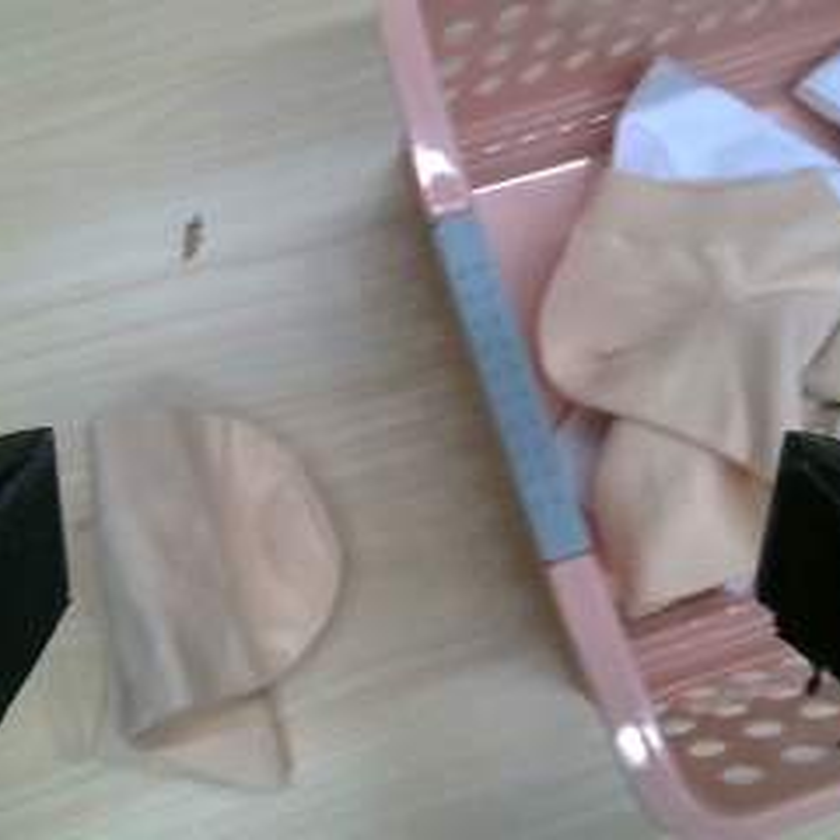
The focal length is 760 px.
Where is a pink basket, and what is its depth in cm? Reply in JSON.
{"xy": [519, 71], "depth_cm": 23.5}
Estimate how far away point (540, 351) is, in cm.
24.7
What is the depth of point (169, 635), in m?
0.22
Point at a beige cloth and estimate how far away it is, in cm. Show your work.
Location: (218, 551)
Endpoints: (210, 777), (218, 417)
Size in pixels = √((218 - 210)² + (777 - 417)²) = 360 px
Real size ≈ 11.3 cm
Depth = focal length · real size / size in pixels = 760 · 11.3 / 360 = 23.9 cm
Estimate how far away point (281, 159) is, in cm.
25.9
